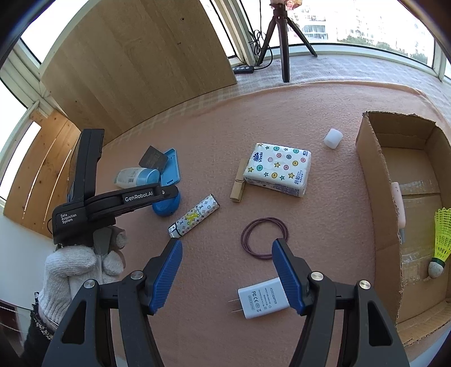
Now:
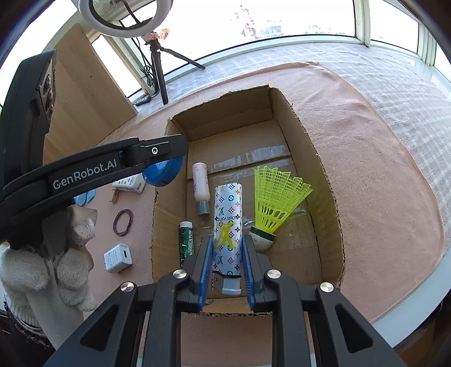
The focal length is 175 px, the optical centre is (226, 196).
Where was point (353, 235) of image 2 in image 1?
out of view
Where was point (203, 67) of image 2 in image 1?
[316, 55]
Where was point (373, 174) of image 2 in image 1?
out of view
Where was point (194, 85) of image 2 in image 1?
[318, 72]
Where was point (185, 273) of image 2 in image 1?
on the gripper
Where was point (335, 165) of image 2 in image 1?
out of view
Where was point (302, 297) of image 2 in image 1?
on the gripper
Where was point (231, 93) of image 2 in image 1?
[415, 116]
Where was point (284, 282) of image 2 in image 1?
on the gripper
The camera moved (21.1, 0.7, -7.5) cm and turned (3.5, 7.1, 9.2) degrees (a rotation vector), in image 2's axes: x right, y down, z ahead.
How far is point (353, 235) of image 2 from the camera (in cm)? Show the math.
Match in image 1: out of view, so can't triangulate
Depth ≈ 15.5 cm
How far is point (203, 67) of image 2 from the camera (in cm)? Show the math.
Match in image 1: (316, 55)
Lens distortion: too large to triangulate
Depth ≈ 43.3 cm
